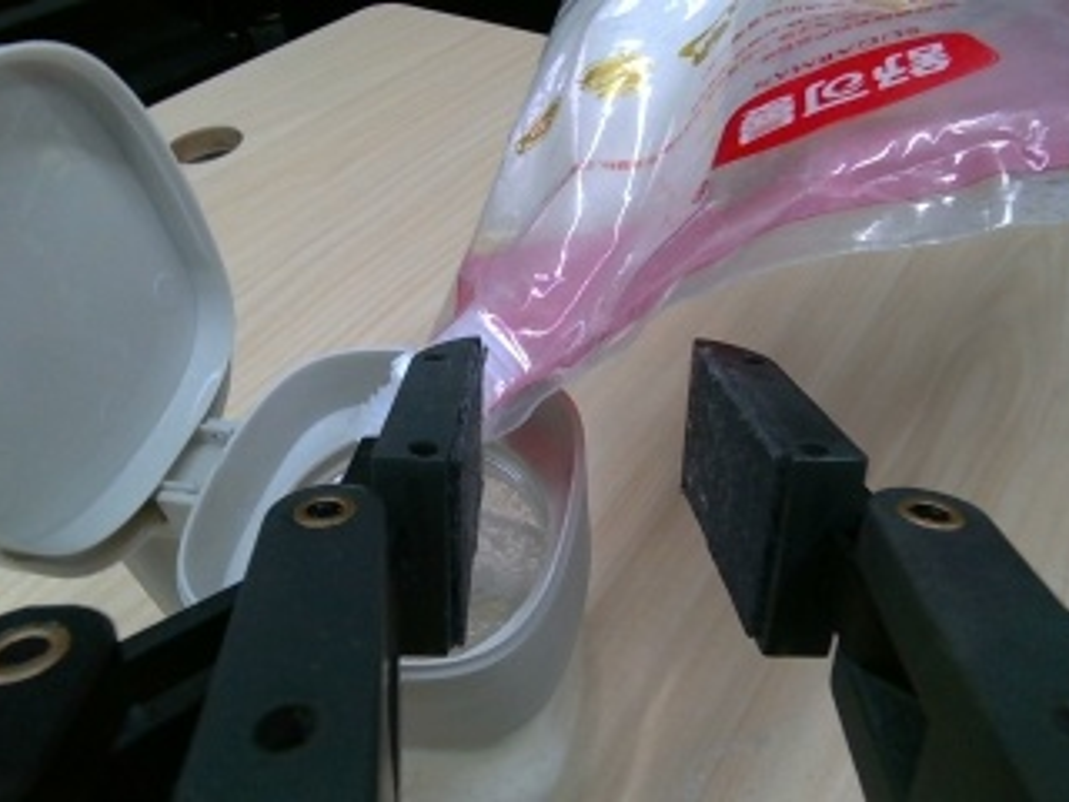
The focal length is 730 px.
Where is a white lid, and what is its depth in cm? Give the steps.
Position in the image: (35, 305)
Edge pixels: (31, 45), (31, 559)
Size in the image = 559 − 45 = 514 px
Real size ≈ 8.2 cm
Distance = focal length × real size / size in the image = 730 × 8.2 / 514 = 11.6 cm
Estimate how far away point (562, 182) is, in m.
0.138
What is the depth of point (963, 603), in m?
0.062
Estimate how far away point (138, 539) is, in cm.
14.4
